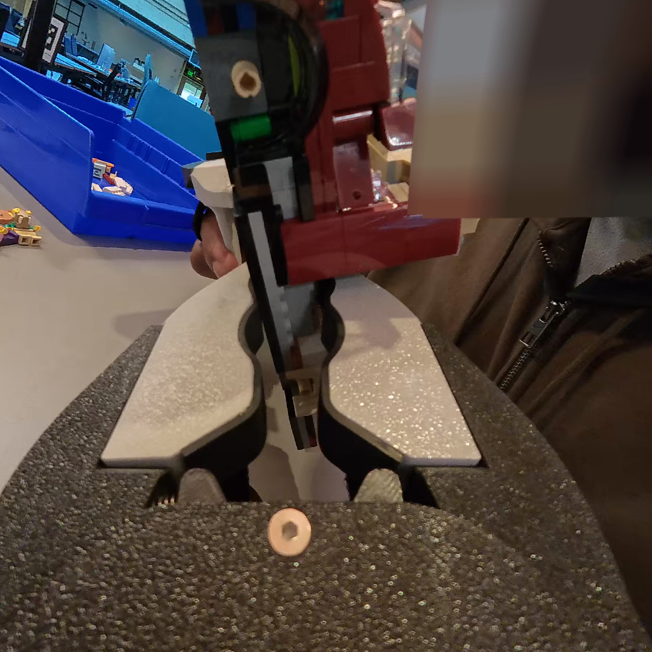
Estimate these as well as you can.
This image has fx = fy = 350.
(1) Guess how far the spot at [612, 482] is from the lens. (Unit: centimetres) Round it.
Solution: Close to 21 centimetres.
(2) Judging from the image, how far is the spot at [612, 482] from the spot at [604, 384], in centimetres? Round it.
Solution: They're about 5 centimetres apart.
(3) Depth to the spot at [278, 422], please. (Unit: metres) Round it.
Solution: Somewhere near 0.26 metres.
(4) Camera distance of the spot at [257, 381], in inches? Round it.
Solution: The depth is 3 inches.
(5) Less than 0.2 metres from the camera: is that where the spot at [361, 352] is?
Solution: yes
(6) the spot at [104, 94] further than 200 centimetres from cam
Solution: yes
